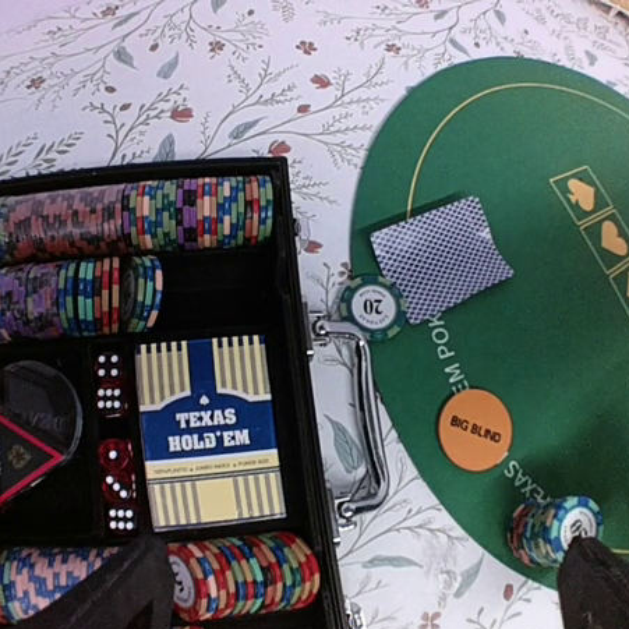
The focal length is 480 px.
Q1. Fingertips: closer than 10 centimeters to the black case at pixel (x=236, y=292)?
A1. no

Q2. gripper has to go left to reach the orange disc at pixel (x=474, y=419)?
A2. no

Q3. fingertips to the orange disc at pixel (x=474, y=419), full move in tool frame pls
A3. 6.5 centimeters to the right, then 7.9 centimeters down, then 16.2 centimeters forward

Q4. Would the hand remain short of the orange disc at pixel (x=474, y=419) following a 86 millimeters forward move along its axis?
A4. yes

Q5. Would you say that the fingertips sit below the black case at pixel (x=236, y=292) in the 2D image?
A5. yes

